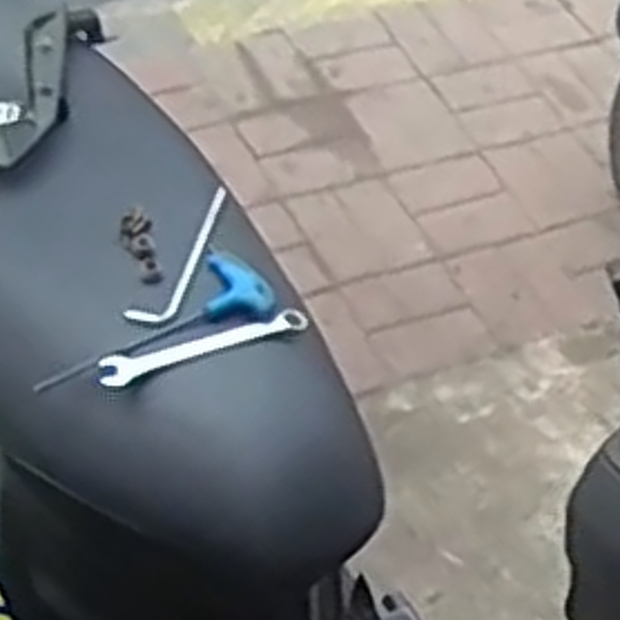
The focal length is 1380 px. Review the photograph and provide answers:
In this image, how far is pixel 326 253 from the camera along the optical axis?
2361 millimetres

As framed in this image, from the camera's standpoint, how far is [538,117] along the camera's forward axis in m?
2.701

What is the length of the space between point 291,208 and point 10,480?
134.2 cm

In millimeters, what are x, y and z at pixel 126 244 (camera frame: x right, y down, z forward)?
(-156, -56, 1160)

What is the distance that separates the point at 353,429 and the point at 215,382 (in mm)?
119

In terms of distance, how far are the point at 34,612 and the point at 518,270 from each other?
1.334 m

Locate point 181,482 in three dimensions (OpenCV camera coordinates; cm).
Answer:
(-10.2, 13.8, 110.1)

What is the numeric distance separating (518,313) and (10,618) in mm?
1299

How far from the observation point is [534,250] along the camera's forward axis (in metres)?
2.388

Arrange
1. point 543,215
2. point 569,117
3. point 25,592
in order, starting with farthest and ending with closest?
point 569,117
point 543,215
point 25,592

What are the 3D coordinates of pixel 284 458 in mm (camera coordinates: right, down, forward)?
(-21, 118, 1107)

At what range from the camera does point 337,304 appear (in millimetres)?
2297

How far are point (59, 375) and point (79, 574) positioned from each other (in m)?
0.230

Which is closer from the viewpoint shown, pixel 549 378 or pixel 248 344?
pixel 248 344

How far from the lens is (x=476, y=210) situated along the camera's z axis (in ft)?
8.009

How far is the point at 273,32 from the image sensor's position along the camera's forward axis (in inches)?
105.51

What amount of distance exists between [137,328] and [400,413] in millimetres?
1083

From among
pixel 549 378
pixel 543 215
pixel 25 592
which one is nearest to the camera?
pixel 25 592

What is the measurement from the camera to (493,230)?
95.65 inches

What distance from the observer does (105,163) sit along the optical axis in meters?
1.215

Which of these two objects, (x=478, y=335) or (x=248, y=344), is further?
(x=478, y=335)

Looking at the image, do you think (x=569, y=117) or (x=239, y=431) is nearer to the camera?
(x=239, y=431)

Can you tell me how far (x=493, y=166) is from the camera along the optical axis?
2586 mm
